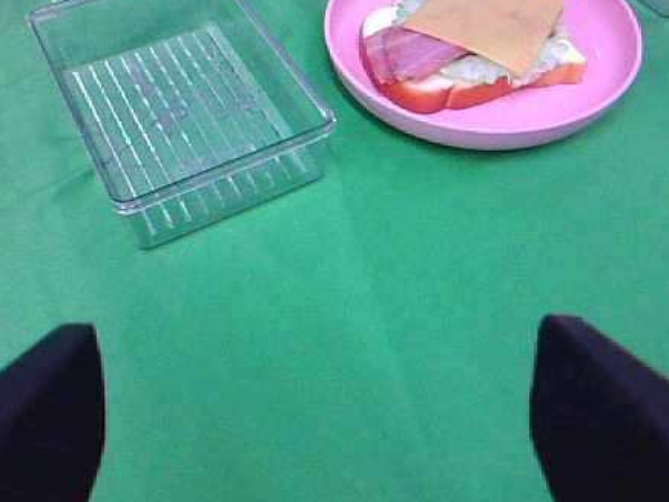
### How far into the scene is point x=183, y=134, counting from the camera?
I'd say 484 mm.

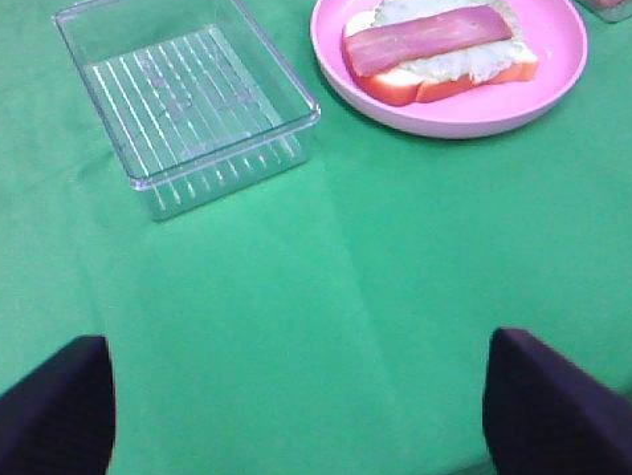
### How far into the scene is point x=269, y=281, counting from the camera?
I'd say 412 mm.

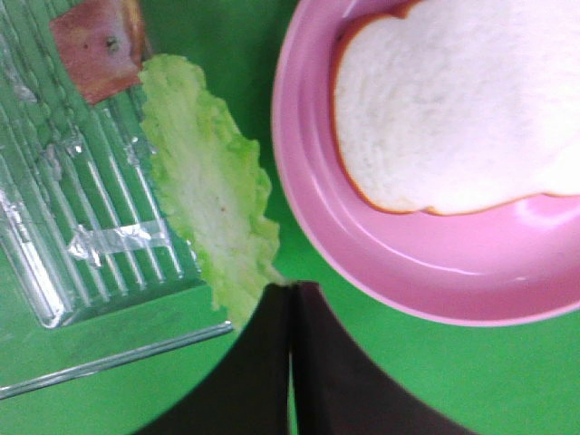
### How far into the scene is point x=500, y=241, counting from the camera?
I'd say 240 mm.

